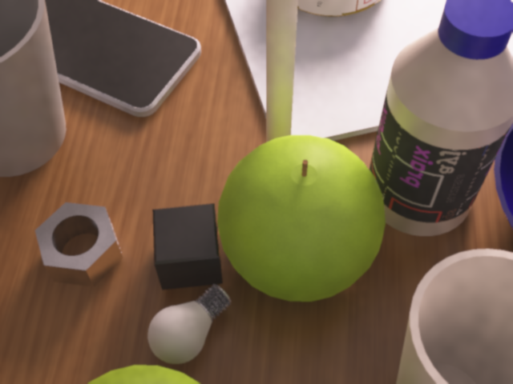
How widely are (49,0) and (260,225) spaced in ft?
0.88

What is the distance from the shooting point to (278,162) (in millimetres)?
315

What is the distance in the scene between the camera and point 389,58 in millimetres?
445

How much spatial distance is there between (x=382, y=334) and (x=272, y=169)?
0.11 meters

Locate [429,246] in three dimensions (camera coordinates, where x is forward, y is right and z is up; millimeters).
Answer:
(375, 95, -30)

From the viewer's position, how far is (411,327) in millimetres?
245

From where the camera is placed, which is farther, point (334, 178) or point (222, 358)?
point (222, 358)

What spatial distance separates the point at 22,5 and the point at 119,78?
0.257ft

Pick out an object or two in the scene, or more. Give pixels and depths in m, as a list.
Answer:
- bottle [445, 117]: 0.298 m
- nut [72, 227]: 0.374 m

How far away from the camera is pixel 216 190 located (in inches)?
15.62

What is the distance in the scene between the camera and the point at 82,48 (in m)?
0.45

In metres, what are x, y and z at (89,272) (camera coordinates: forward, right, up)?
(0.351, -0.086, -0.042)

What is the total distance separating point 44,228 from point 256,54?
7.08 inches

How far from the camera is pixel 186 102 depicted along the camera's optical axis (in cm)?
43.4

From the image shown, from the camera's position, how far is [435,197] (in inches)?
13.56

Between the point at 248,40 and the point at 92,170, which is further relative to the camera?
the point at 248,40

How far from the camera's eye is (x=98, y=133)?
16.58 inches

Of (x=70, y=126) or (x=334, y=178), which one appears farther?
(x=70, y=126)
